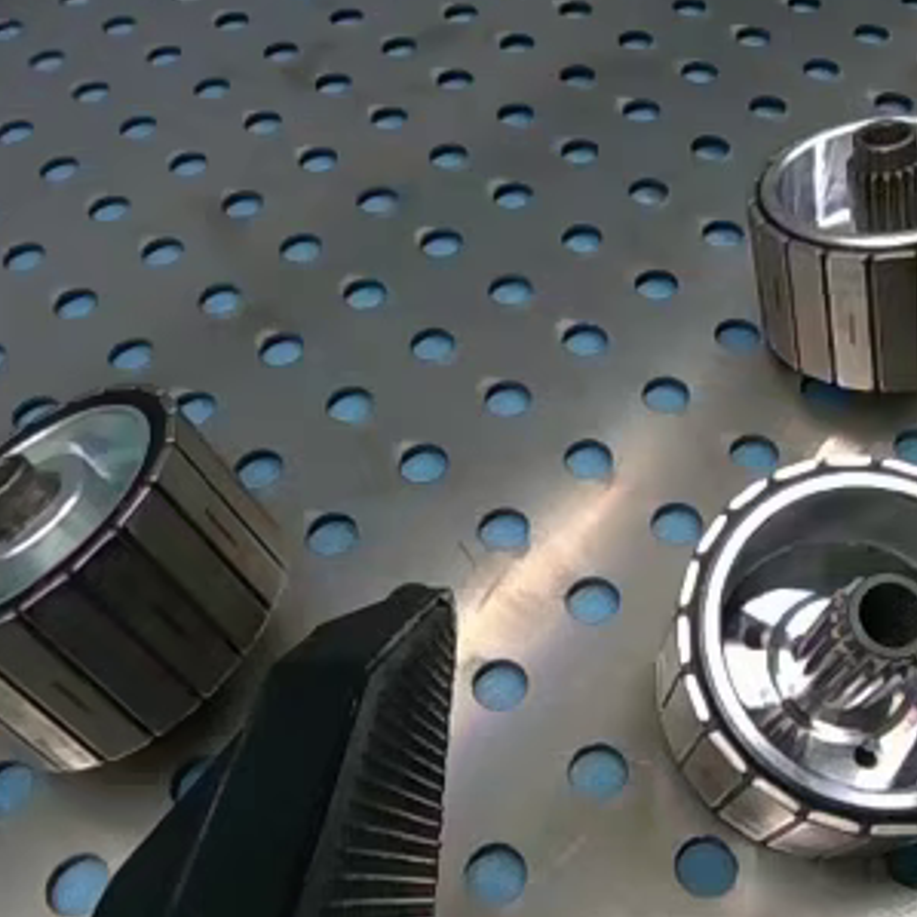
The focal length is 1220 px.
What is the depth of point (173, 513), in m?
0.131
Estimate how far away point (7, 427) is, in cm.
18.2
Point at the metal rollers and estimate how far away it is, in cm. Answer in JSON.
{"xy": [841, 660], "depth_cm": 12.4}
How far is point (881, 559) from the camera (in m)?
0.137
